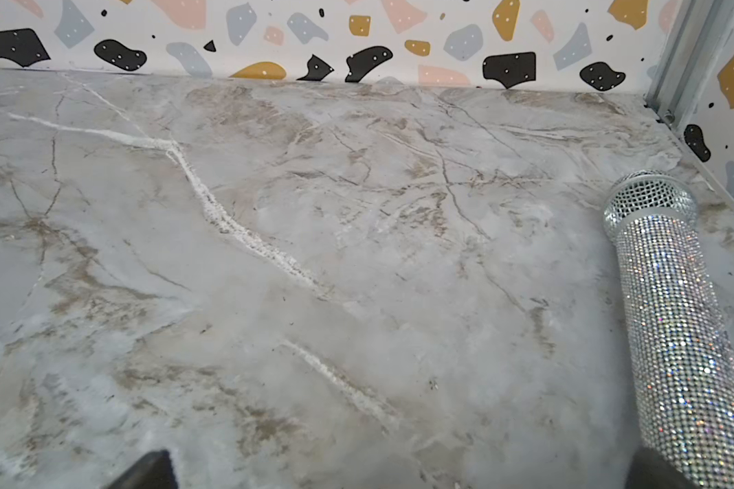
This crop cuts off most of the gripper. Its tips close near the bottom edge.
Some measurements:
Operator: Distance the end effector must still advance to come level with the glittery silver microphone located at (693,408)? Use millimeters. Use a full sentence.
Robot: For the fingertips to be even with the glittery silver microphone located at (693,408), the arm must advance 65 millimeters.
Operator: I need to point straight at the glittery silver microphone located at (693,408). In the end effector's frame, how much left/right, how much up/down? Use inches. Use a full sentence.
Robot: Aligning the claw with the glittery silver microphone located at (693,408) in the gripper's own frame takes 4.3 inches to the right and 2.1 inches down.
